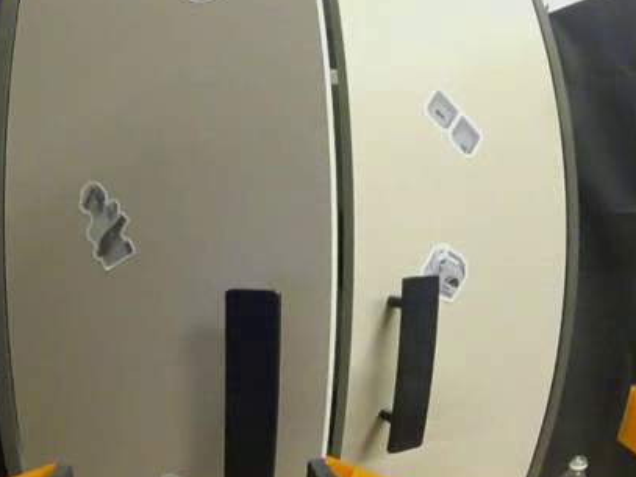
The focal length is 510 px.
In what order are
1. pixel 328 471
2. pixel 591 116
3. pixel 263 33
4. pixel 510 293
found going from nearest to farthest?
pixel 328 471 → pixel 263 33 → pixel 510 293 → pixel 591 116

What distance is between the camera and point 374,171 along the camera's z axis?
35.3cm

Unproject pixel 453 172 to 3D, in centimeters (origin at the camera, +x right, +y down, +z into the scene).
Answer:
(10.9, -5.7, 38.3)

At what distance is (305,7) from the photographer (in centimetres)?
31.3

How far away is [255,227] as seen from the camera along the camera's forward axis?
32.2 cm

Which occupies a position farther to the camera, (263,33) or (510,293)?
(510,293)

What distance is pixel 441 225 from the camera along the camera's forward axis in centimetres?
37.8

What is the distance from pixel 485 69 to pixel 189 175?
0.908 ft

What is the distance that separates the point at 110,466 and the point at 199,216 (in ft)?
0.80

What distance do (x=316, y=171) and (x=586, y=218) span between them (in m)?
0.97

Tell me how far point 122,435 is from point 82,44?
1.171 ft

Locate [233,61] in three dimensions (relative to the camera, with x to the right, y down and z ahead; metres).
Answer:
(-0.053, -0.138, 0.321)

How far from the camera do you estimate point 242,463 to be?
1.023ft

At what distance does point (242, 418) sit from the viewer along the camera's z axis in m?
0.31

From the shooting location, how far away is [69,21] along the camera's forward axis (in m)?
0.34

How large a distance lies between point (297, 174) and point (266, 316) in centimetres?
10.4

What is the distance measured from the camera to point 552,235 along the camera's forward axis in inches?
16.89

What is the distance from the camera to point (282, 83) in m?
0.32

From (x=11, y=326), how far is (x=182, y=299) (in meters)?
0.17

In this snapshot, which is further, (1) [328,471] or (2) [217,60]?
(2) [217,60]

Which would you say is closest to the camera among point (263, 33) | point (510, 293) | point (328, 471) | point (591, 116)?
point (328, 471)

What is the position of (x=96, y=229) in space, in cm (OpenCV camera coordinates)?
(-16.1, -0.8, 33.9)

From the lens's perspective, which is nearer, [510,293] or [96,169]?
[96,169]
